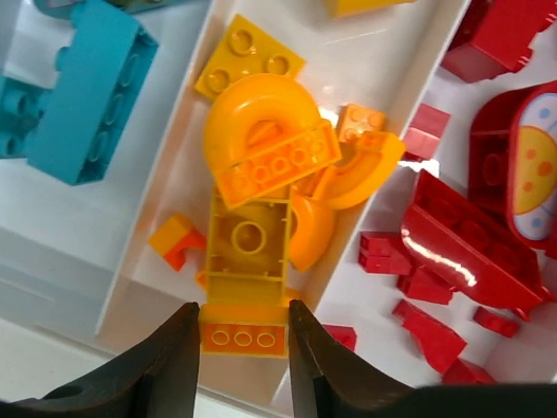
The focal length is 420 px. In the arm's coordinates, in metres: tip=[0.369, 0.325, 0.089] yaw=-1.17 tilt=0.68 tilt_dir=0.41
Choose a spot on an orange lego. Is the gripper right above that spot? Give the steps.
Orange lego: pixel (242, 339)
Where the gripper would land: (245, 311)
Error right in the image ≈ 0.000 m
Error up in the image ≈ -0.009 m
Image right, in the arm's axes = (cos(yaw), sin(yaw)) = (cos(-1.17), sin(-1.17)) = (0.390, -0.921)
Image up, in the arm's axes = (-sin(yaw), cos(yaw)) = (0.921, 0.390)
Move = error right · image right + error up · image up = 0.000 · (0.390, -0.921) + (-0.009) · (0.921, 0.390) = (-0.008, -0.004) m
Goal = tip + move = (0.369, 0.325) + (-0.008, -0.004) = (0.361, 0.321) m
Length of the move = √((-0.008)² + (-0.004)²) = 0.009 m
Lined up (within 0.02 m)? 0.009 < 0.02, so yes
